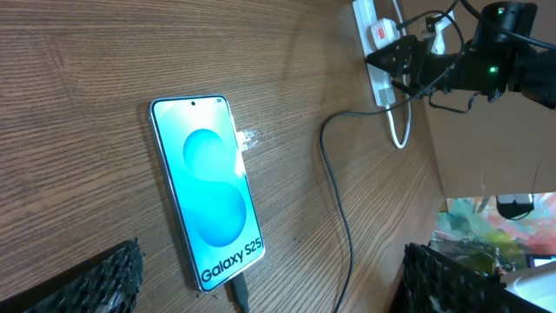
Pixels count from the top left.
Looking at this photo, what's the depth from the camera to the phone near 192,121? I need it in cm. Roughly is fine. 22 centimeters
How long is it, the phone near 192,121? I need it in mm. 145 millimeters
